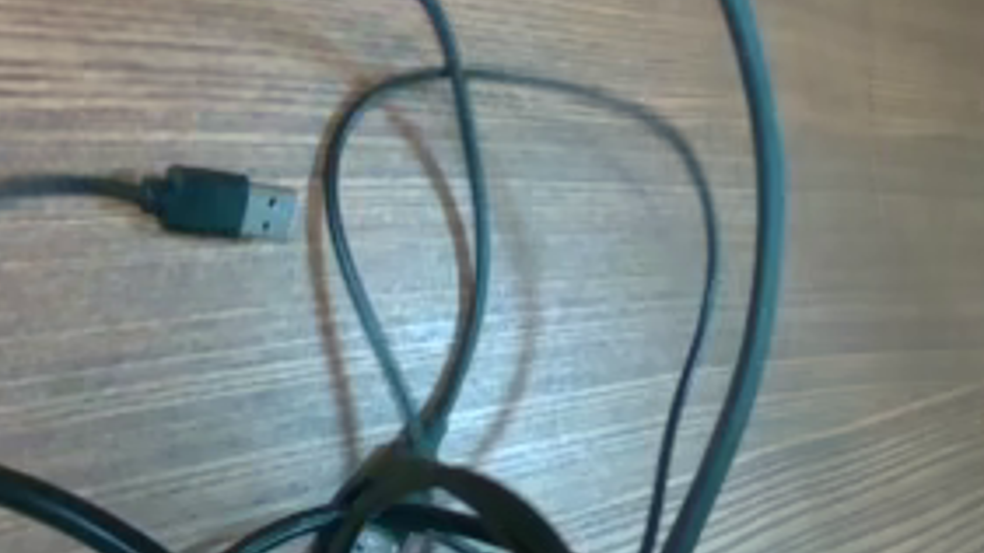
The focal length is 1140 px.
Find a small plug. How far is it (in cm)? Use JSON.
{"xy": [204, 201], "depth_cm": 25.6}
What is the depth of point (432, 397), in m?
0.31
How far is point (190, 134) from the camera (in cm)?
26.0
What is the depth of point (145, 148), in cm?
25.2
